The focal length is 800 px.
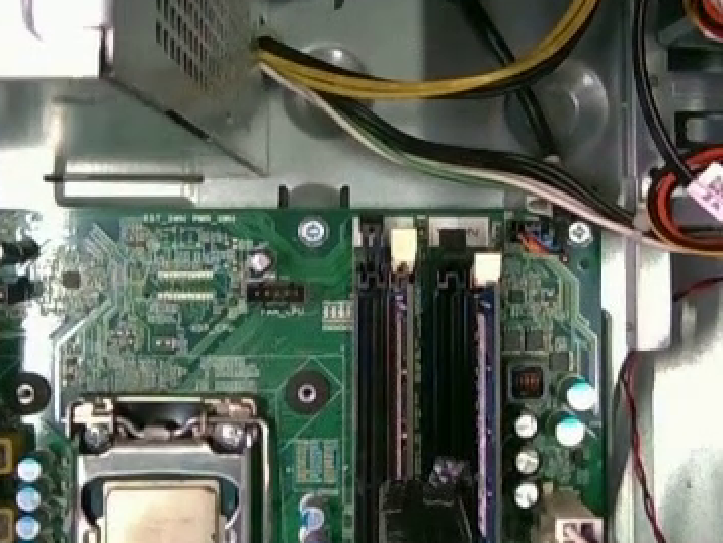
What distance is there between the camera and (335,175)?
0.227m

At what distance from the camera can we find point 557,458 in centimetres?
21.7

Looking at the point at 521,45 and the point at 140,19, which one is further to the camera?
the point at 521,45

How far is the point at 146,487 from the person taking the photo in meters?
0.215

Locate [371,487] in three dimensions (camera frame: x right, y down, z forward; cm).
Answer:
(0.3, 5.7, 21.8)

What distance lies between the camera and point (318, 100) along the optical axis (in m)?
0.205

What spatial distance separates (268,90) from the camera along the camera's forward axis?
0.226 metres

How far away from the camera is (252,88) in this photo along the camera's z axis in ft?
0.625

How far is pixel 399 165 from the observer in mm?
226

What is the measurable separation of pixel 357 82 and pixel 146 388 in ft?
0.326

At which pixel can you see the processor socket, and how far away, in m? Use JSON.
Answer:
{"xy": [161, 533], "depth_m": 0.216}

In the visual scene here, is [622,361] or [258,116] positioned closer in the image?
[258,116]

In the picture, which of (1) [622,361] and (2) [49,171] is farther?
(1) [622,361]

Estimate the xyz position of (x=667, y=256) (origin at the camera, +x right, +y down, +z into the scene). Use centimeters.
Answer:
(8.6, -0.4, 22.5)

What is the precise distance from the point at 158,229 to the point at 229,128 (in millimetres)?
69

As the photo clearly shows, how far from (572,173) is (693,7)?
2.43 inches

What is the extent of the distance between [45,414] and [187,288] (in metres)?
0.050

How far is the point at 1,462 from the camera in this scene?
0.214 m
